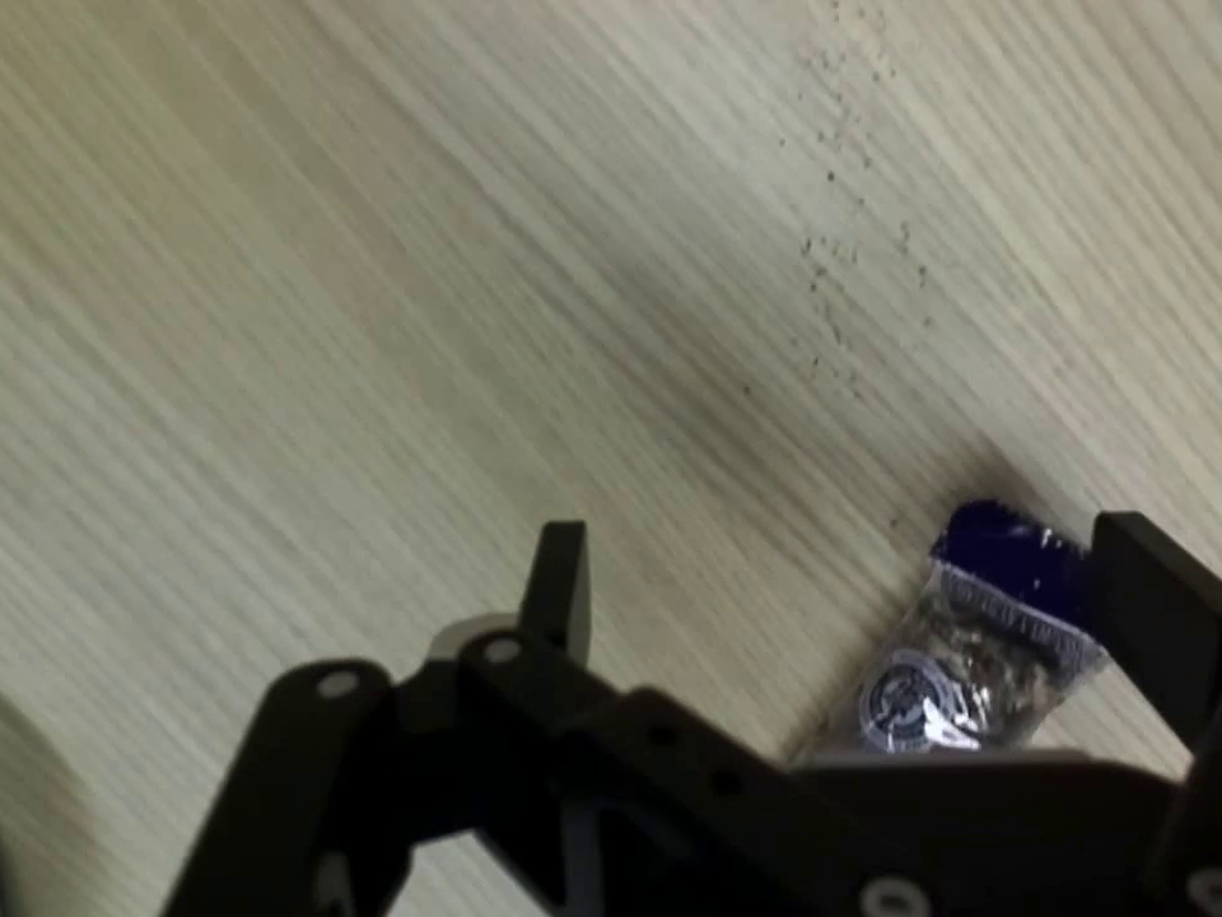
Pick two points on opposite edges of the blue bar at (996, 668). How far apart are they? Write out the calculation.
True size ≈ 3.6 cm
Opposite edges: (903, 616), (1060, 704)
Apparent size = √((1060 − 903)² + (704 − 616)²) = 180 px
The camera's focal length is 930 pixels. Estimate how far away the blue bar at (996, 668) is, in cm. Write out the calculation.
Distance = focal length × true size / apparent size = 930 × 3.6 / 180 = 18.6 cm
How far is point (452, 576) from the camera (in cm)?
20.9
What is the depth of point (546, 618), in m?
0.124
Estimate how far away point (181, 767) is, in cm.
22.2
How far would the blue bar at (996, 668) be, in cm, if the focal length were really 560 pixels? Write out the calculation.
Distance = focal length × true size / apparent size = 560 × 3.6 / 180 = 11.2 cm
